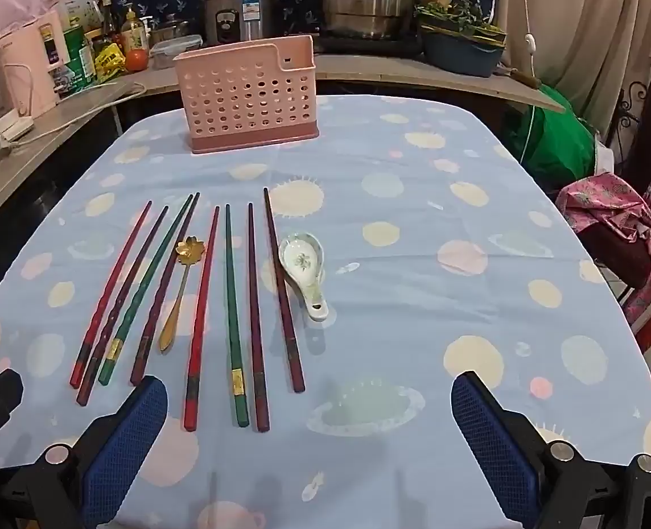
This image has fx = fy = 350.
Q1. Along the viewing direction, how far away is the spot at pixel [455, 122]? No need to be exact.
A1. It's roughly 55 centimetres from the lens.

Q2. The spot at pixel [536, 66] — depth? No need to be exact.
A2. I'd estimate 96 centimetres.

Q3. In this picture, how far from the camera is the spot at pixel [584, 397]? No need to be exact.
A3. Somewhere near 20 centimetres.

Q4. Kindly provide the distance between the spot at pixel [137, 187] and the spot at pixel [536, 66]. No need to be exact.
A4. About 132 centimetres.

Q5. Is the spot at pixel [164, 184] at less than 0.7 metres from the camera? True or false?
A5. True.

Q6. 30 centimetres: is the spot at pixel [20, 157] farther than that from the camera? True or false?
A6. True.

